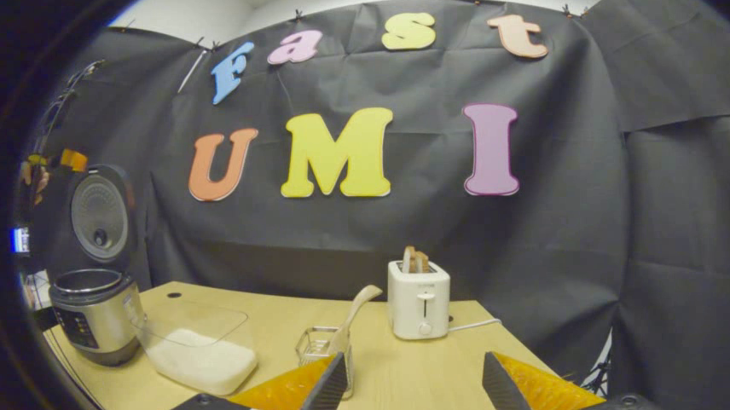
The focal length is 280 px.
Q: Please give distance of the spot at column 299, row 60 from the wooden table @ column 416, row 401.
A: 120.6 centimetres
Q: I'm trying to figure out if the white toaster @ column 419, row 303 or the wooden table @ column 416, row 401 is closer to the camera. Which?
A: the wooden table
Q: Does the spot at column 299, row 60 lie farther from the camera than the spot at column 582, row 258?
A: yes
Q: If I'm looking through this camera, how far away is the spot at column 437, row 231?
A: 74.4 centimetres
